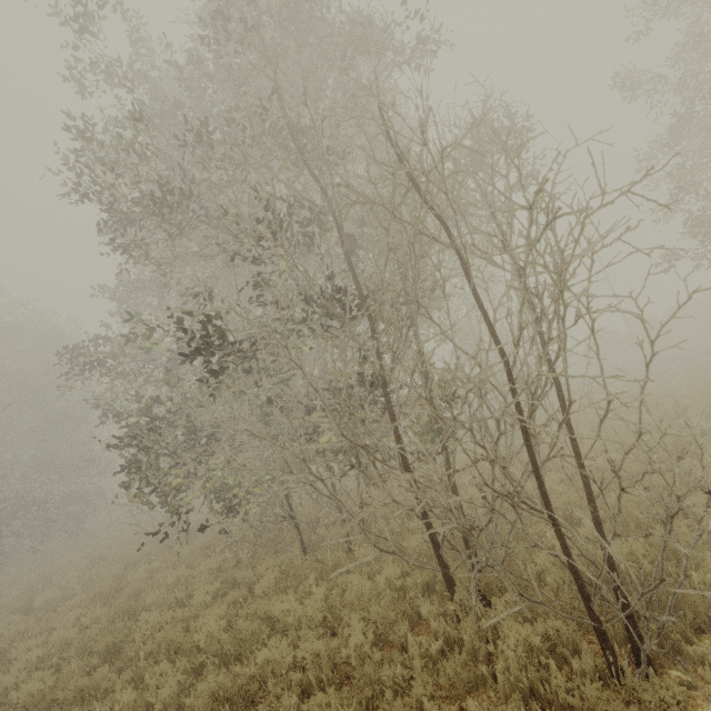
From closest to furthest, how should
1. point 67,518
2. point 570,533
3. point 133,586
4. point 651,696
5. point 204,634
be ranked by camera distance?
point 651,696
point 204,634
point 570,533
point 133,586
point 67,518

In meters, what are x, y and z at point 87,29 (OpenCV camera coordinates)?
(-5.62, -6.83, 7.45)

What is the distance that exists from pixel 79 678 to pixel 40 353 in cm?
2314

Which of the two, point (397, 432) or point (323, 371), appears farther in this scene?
point (323, 371)

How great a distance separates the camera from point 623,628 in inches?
167

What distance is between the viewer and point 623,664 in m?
3.68

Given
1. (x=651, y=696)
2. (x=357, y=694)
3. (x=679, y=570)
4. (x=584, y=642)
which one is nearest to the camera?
(x=651, y=696)

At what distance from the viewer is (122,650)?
6.67m

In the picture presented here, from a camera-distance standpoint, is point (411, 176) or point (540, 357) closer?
point (540, 357)

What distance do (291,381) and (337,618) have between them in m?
5.03

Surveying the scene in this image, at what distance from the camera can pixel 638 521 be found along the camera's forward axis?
5543 millimetres

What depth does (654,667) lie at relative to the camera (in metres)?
3.71

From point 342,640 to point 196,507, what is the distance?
17.8 meters

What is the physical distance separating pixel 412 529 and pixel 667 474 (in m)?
5.15

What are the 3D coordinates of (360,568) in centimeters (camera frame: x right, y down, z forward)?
(11, 456, 762)

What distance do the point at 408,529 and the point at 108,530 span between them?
22.6 meters

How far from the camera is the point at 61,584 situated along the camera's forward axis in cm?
1299

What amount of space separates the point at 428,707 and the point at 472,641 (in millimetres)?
1004

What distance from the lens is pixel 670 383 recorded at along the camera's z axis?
43.7 feet

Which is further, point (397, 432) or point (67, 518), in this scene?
point (67, 518)

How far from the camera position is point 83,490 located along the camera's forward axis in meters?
23.0

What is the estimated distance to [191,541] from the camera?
1272 centimetres
